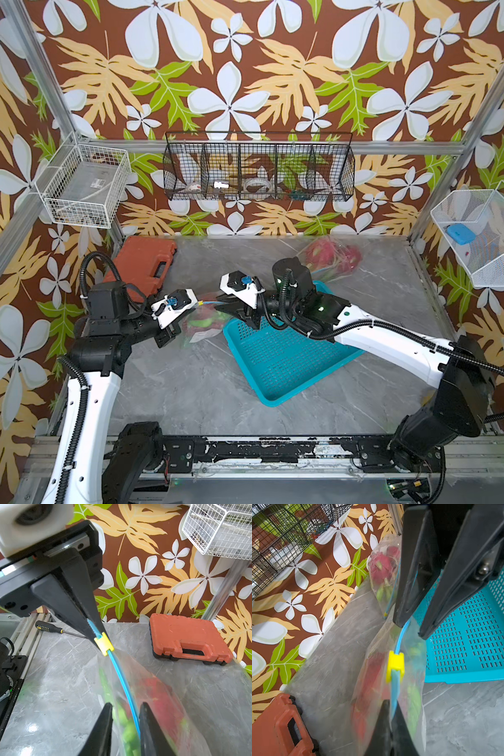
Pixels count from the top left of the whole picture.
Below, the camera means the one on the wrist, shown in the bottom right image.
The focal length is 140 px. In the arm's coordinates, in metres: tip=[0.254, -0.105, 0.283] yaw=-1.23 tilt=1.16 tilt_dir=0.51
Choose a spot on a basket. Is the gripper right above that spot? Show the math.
Basket: pixel (494, 639)
Where the gripper would land: (437, 733)
Error right in the picture ≈ 0.176 m
Error up in the picture ≈ 0.179 m
Picture right, in the arm's axes = (cos(yaw), sin(yaw)) = (cos(-1.23), sin(-1.23)) = (0.334, -0.942)
Picture up, in the arm's axes = (-sin(yaw), cos(yaw)) = (0.942, 0.334)
Move = error right × picture right + error up × picture up = 0.176 × (0.334, -0.942) + 0.179 × (0.942, 0.334) = (0.227, -0.106) m
Target = tip + move = (0.254, -0.105) + (0.227, -0.106) = (0.481, -0.211) m
Length of the move = √(0.227² + (-0.106)²) = 0.251 m
Lined up (within 0.02 m)? 0.251 ≥ 0.02, so no
